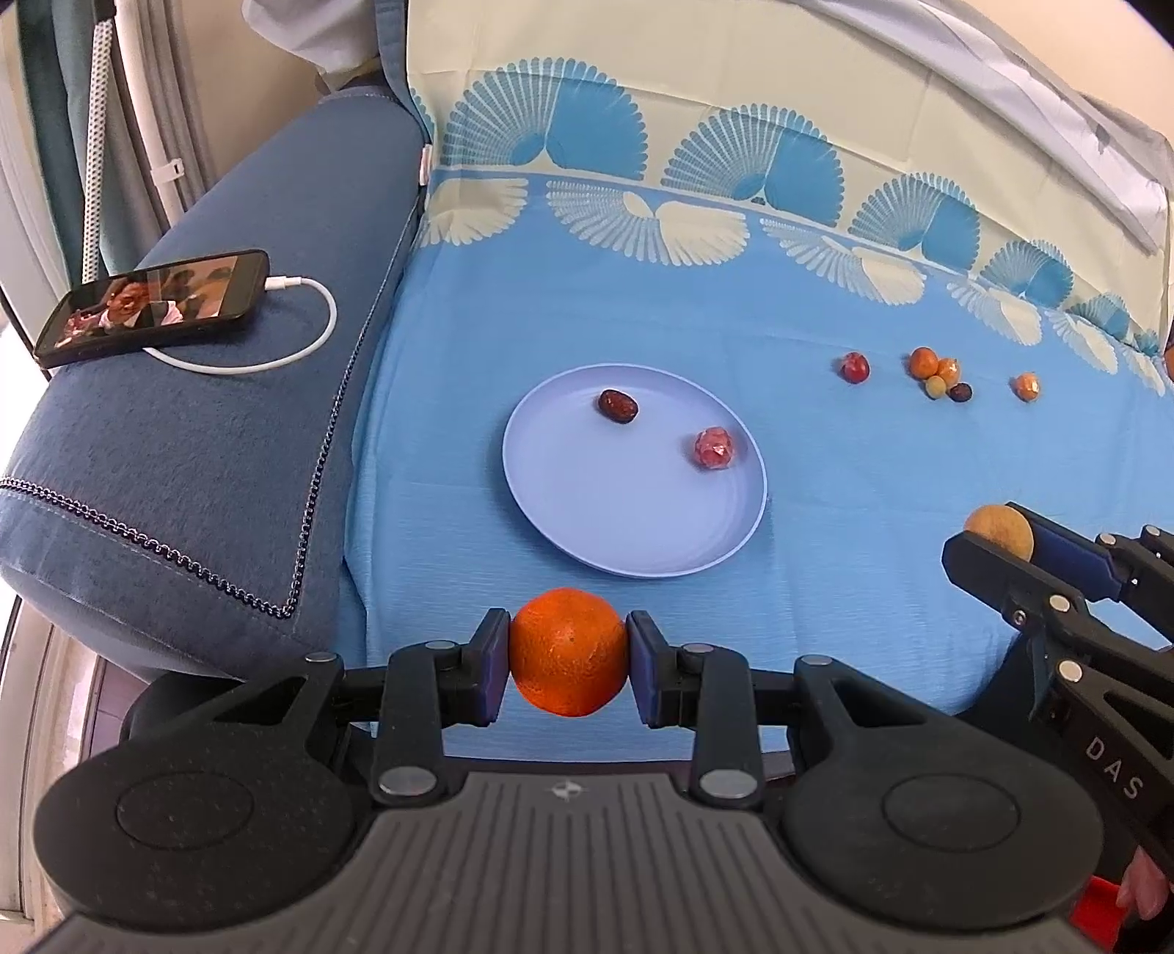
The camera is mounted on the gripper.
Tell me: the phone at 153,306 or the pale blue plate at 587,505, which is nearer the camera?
The phone

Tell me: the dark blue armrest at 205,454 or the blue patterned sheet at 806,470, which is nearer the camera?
The dark blue armrest

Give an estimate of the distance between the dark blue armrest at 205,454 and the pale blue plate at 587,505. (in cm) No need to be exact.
25 centimeters

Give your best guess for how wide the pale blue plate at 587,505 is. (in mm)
197 millimeters

